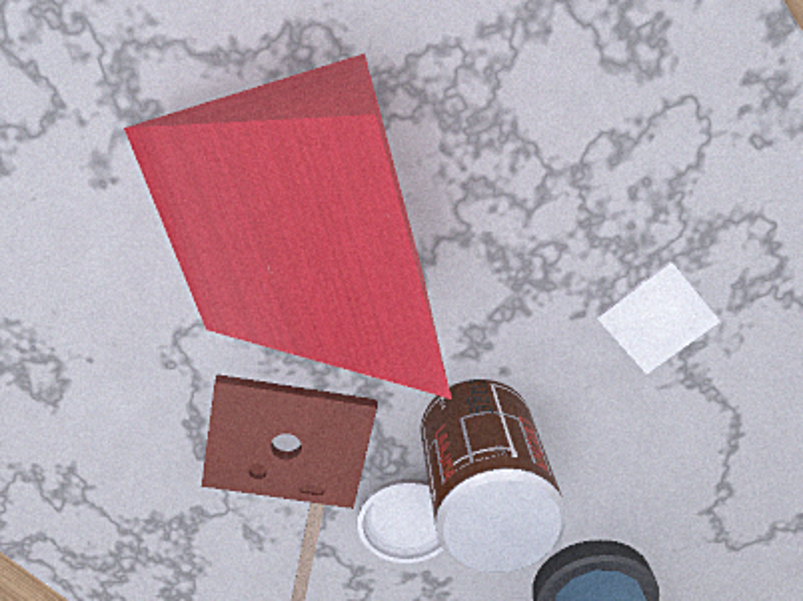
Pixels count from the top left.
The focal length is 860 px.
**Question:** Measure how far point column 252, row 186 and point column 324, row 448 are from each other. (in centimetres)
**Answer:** 21

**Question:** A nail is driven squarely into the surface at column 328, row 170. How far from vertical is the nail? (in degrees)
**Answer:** 48

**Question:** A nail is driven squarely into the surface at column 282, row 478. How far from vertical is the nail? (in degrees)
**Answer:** 0

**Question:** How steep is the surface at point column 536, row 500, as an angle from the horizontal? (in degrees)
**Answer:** 1

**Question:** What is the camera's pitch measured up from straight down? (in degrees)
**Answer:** 24

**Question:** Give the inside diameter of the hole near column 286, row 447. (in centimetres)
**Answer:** 2

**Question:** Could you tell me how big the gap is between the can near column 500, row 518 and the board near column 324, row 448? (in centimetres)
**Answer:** 3

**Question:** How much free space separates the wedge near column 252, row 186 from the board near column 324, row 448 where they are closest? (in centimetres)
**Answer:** 3

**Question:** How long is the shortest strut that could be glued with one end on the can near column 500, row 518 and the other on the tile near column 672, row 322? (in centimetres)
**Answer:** 7

